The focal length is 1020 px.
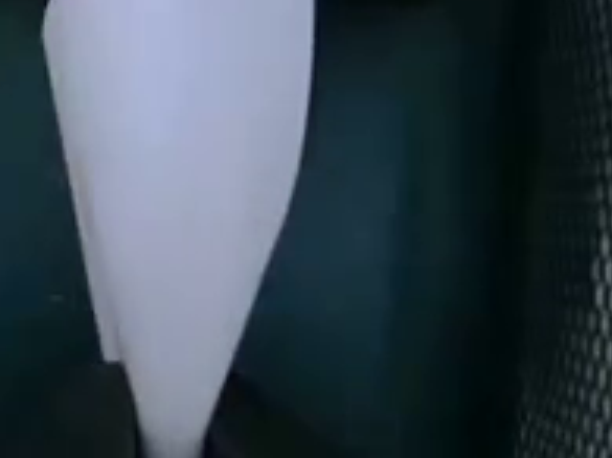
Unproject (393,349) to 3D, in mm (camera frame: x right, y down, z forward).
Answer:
(12, 19, 164)

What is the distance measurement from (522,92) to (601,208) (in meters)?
0.02

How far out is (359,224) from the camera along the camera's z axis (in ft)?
0.54

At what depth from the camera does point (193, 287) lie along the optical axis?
0.10 meters

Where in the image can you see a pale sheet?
(196, 133)

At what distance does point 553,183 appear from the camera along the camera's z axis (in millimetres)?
164

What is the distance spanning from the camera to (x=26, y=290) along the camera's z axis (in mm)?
152

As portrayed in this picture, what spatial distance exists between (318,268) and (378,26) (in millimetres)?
39

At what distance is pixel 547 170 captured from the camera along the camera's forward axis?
165mm

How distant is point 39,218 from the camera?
15.3cm

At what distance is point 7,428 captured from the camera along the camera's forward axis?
0.493 feet

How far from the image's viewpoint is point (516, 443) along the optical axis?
0.17 m

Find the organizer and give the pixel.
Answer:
(610, 227)

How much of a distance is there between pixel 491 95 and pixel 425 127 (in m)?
0.01

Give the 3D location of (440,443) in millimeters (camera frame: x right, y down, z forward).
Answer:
(19, 33, 165)
